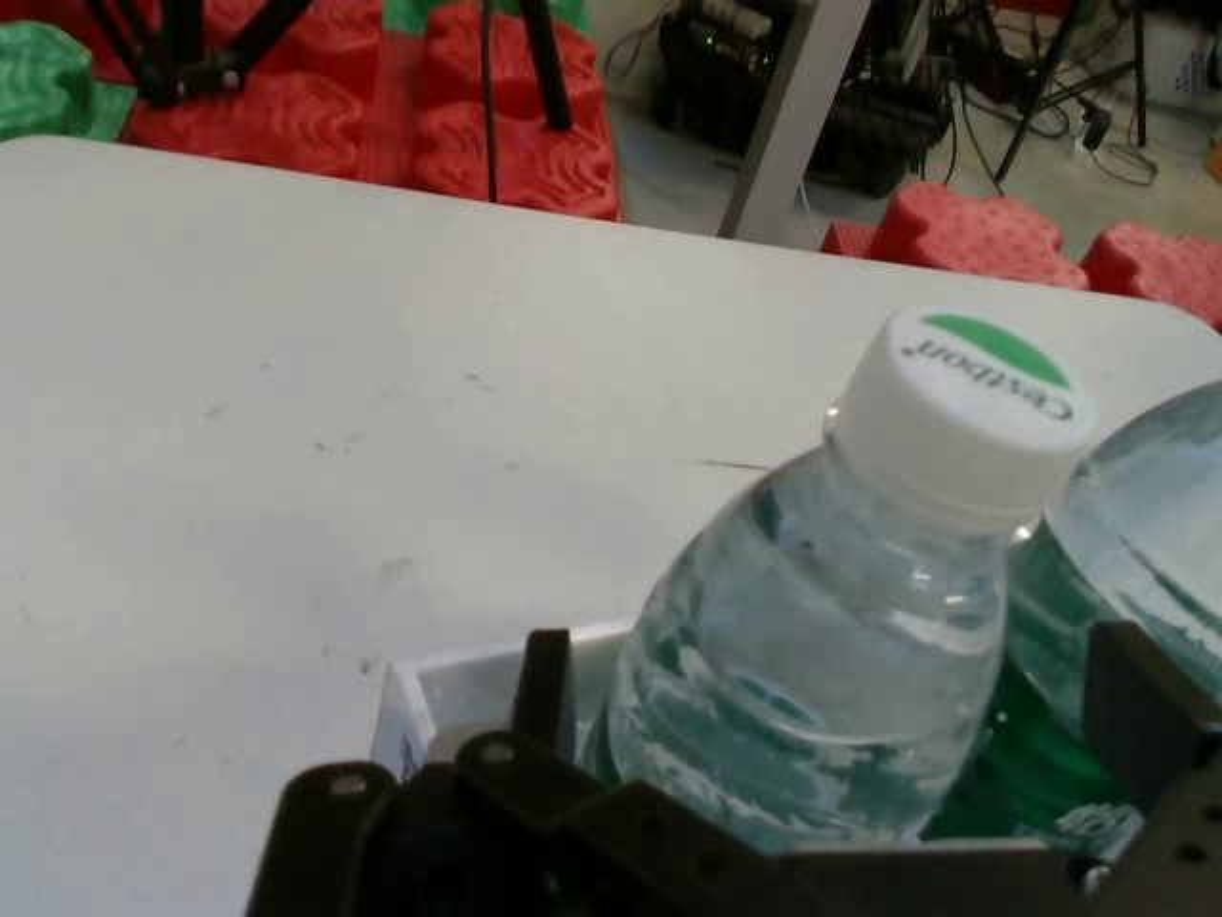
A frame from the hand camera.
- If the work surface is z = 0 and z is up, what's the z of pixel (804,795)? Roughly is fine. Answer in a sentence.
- It's 13 cm up.
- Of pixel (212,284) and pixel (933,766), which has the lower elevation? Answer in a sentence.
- It's pixel (212,284).
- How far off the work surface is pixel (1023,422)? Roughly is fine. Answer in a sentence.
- It's 19 cm up.
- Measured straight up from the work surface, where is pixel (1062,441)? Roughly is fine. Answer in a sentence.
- Its height is 19 cm.
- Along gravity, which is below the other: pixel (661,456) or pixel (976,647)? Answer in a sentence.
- It's pixel (661,456).
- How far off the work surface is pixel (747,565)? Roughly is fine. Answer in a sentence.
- It's 15 cm up.
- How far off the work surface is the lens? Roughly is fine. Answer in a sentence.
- It's 28 cm up.
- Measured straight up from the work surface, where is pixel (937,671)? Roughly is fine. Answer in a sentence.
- It's 15 cm up.
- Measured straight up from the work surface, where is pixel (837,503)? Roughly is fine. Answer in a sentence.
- Its height is 17 cm.
